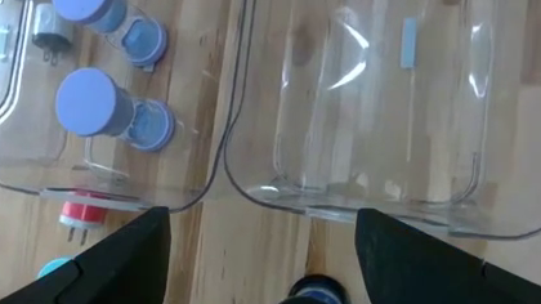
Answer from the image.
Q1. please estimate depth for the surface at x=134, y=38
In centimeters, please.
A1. roughly 33.1cm

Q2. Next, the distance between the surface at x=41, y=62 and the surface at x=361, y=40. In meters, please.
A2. roughly 0.295m

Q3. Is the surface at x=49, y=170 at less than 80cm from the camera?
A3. yes

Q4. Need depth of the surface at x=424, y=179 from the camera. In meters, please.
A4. roughly 0.318m

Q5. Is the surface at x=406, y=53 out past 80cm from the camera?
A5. no

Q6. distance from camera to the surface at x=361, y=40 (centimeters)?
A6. roughly 33.8cm

